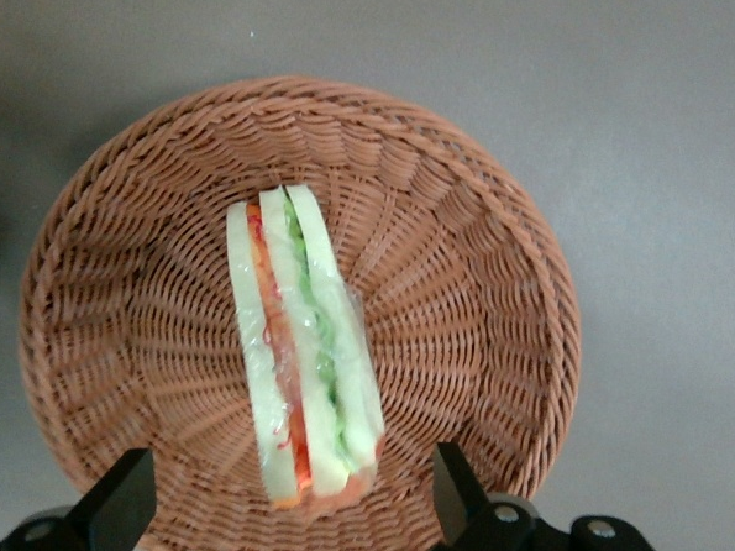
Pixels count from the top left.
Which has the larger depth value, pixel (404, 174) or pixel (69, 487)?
pixel (69, 487)
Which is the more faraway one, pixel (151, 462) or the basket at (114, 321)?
the basket at (114, 321)
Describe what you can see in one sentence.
A wrapped sandwich with white bread and red, orange and green fillings lies in a round brown woven basket, with two black gripper fingers at the bottom of the view.
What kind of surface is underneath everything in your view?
It is a plain, smooth grey surface.
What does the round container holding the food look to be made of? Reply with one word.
Wicker
